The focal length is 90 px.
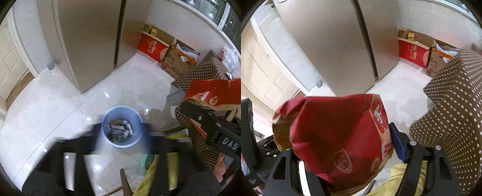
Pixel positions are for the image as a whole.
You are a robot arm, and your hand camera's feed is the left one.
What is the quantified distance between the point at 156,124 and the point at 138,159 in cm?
34.8

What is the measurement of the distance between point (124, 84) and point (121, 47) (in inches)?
14.44

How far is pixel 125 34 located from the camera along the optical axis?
69.8cm

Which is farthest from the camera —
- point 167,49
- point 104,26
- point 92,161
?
point 167,49

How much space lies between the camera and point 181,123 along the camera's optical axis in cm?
28.9

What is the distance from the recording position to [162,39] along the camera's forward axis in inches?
43.33

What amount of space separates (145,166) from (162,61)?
1.278 meters

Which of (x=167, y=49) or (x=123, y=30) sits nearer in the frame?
(x=123, y=30)

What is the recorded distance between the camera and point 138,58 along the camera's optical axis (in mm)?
1178

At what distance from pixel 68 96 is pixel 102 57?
48.3 cm

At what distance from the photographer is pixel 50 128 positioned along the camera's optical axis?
617 mm

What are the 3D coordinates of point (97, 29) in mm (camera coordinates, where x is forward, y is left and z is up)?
(452, 142, 386)

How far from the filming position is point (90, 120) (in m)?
0.723

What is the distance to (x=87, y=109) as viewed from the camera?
76.3 cm

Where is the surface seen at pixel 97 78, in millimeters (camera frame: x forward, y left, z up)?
(852, 220, 135)

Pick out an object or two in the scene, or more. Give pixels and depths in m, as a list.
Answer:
- steel fridge (90, 45): 0.508 m
- blue trash bin (122, 126): 0.648 m

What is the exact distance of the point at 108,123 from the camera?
2.201 feet

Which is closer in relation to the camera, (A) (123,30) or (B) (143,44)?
(A) (123,30)
